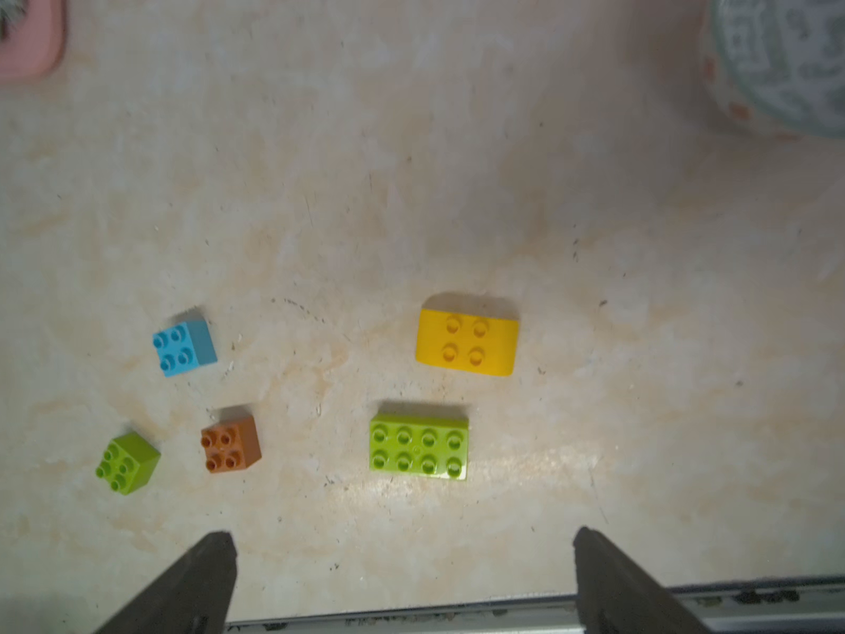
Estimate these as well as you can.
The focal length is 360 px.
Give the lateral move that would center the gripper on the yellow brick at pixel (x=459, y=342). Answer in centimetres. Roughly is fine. 3 cm right
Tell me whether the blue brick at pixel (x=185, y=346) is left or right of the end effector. left
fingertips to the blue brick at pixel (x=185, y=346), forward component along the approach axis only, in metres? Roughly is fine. 0.16 m
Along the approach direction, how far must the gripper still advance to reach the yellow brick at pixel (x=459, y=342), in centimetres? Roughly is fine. 13 cm
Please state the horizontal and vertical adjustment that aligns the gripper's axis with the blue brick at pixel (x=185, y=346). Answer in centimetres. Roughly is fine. 16 cm left / 4 cm down
